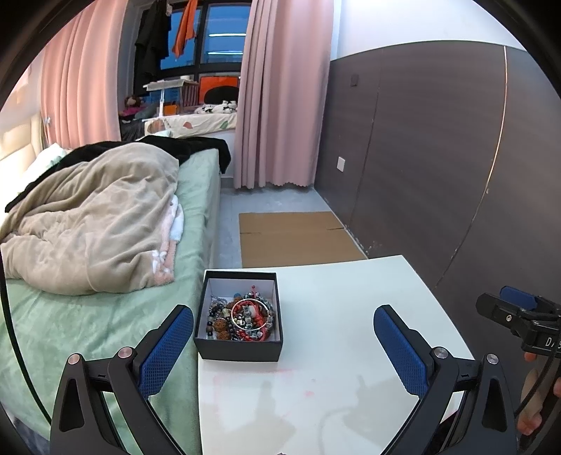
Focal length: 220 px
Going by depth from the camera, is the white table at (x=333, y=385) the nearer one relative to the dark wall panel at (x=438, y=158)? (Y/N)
Y

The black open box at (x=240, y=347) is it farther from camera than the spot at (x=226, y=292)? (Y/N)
N

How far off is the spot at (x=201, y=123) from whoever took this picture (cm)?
141.8

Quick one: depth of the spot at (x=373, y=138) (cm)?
101.0

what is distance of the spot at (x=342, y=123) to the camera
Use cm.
130.6

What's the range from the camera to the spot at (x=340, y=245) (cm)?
124.8

